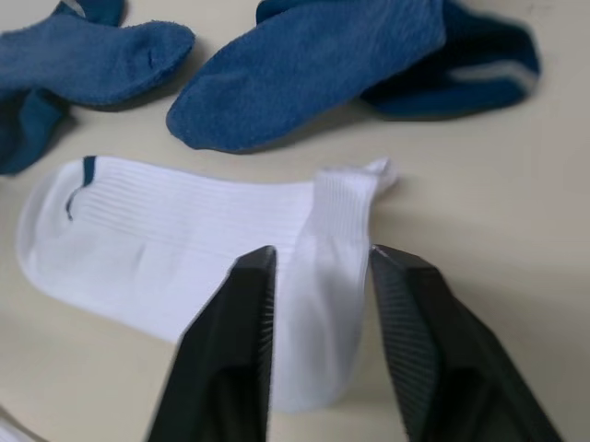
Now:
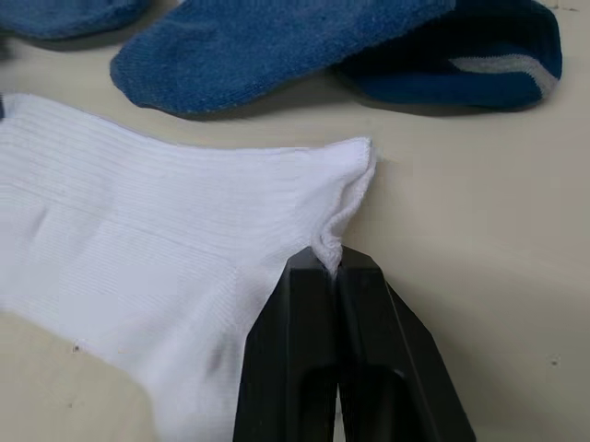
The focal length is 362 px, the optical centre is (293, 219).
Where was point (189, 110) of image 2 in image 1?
[240, 148]
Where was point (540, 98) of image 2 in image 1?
[526, 95]
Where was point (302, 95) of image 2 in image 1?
[330, 120]
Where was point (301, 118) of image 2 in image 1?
[333, 140]
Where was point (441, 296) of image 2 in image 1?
[467, 266]
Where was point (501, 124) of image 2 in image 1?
[497, 121]
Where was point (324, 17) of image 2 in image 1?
[339, 57]
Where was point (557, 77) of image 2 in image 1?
[538, 74]
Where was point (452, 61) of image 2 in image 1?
[449, 75]
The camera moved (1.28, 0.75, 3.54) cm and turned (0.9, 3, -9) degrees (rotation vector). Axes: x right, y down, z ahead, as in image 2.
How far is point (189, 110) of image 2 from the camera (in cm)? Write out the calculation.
Match in image 1: (240, 148)
Lens distortion: small
With the camera's turn undone = (240, 148) rotated by (-0.9, -3, 9) degrees = (232, 144)
Shift in x = 232 - 189 = 43 px
Pixels from centre = 232 - 293 = -61 px
Depth = (focal length * move right - pixels from centre * move ahead) / shift = (362 * 1.28 - (-61) * 3.54) / 43 = (463.36 - (-215.94)) / 43 = 679.3 / 43 = 15.8 cm
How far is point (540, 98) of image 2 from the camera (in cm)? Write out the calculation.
Match in image 1: (526, 95)
Lens distortion: small
With the camera's turn undone = (526, 95) rotated by (-0.9, -3, 9) degrees = (514, 140)
Shift in y = 140 - 98 = 42 px
Pixels from centre = 140 - 219 = -79 px
Depth = (focal length * move down - pixels from centre * move ahead) / shift = (362 * 0.75 - (-79) * 3.54) / 42 = (271.5 - (-279.66)) / 42 = 551.16 / 42 = 13.1 cm
